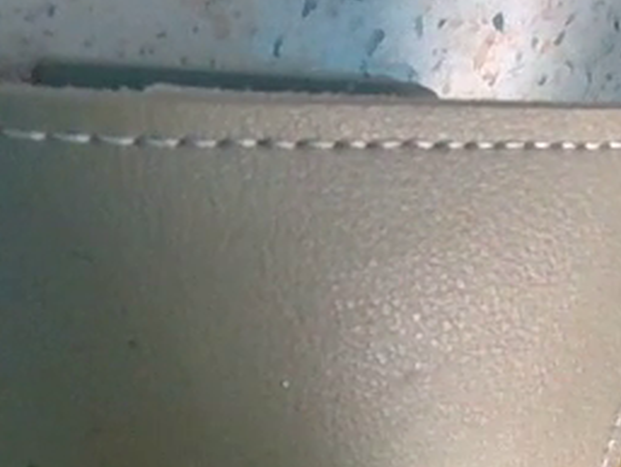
The spot at pixel (10, 279) or the spot at pixel (453, 465): which one is nearer the camera? Return JSON.
Answer:
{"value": "spot at pixel (10, 279)"}
Depth reading at the spot at pixel (453, 359) (centimetres)? Return JSON.
Answer:
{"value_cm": 8.9}
distance from camera to the spot at pixel (527, 228) (centimetres)? Return JSON.
Answer:
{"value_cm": 8.7}
depth of the spot at pixel (610, 422)
(Unit: centimetres) Return JSON.
Answer:
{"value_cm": 10.4}
Estimate how far from the lens the spot at pixel (177, 352) is. (Unit: centimetres) Return JSON.
Answer:
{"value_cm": 7.5}
